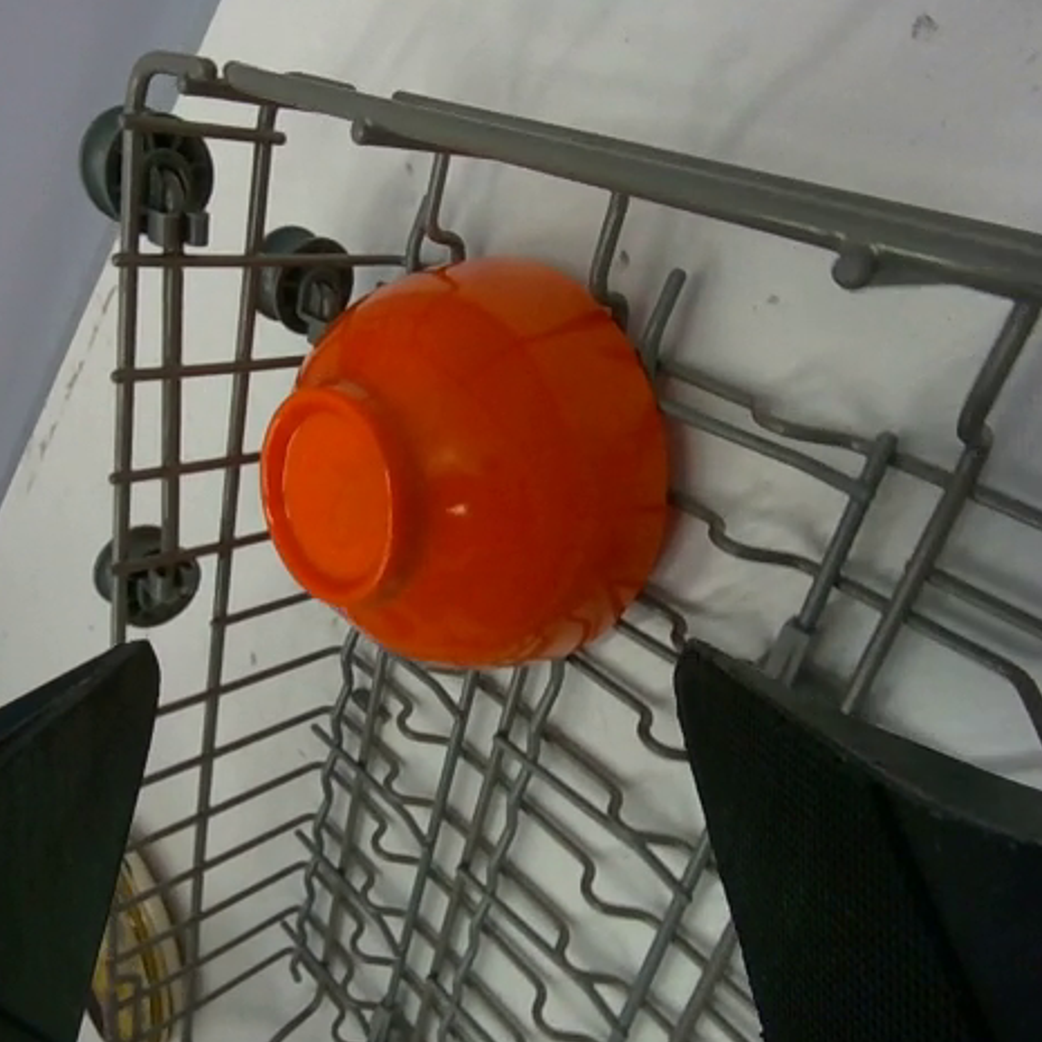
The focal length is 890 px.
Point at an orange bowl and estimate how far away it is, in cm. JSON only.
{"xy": [469, 473], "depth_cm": 18.5}
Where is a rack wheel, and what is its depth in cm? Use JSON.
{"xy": [160, 594], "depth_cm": 26.3}
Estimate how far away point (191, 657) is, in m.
0.44
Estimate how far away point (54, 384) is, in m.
0.51
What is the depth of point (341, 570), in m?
0.21
